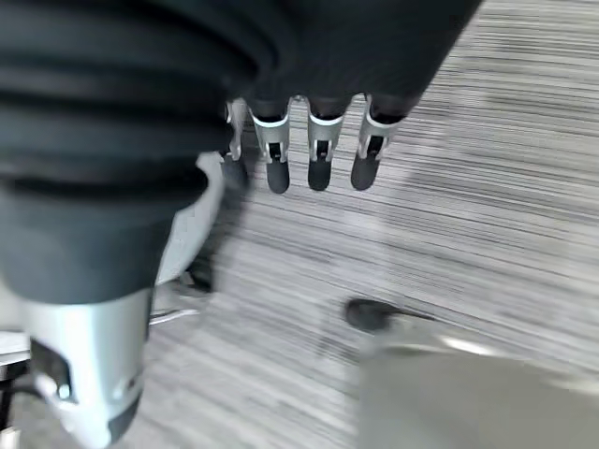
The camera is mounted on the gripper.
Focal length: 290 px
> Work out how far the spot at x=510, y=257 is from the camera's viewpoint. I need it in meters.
0.516m
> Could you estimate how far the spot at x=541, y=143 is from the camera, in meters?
0.494m
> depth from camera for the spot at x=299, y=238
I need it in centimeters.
61.0cm
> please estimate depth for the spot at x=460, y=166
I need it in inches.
20.6in
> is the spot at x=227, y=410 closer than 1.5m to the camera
yep
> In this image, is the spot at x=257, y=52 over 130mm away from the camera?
nope
